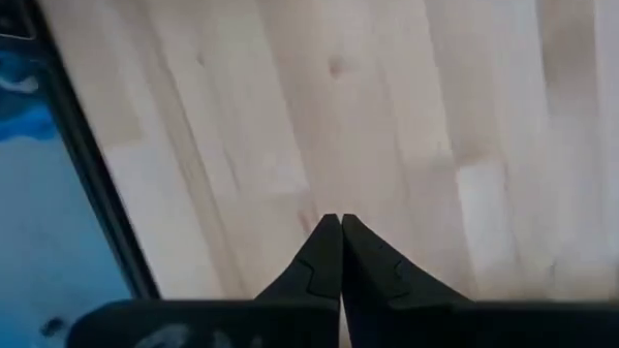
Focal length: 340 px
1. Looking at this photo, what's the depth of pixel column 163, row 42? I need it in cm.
29.8
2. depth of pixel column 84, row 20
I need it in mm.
295
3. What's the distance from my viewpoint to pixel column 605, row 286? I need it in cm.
34.7
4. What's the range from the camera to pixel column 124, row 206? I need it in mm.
340
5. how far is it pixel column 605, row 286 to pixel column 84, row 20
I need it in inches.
22.6
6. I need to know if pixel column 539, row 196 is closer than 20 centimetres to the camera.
No.
